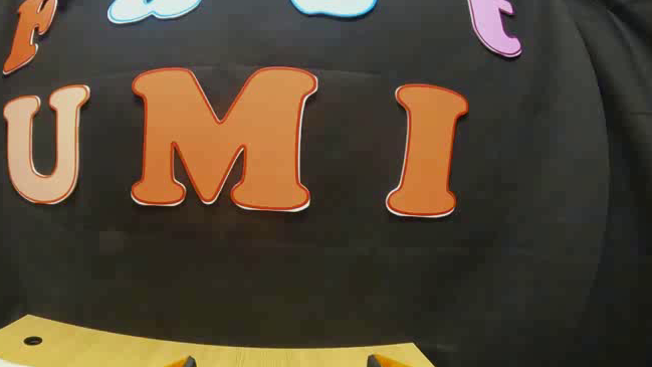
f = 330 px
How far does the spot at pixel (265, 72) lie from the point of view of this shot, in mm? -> 573
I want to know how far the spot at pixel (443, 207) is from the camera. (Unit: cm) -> 67.2
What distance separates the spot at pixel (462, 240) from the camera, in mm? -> 700
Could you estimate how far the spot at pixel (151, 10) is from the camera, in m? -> 0.539
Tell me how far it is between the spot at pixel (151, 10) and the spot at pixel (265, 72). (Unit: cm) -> 33.2
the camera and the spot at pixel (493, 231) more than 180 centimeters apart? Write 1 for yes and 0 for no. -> 0
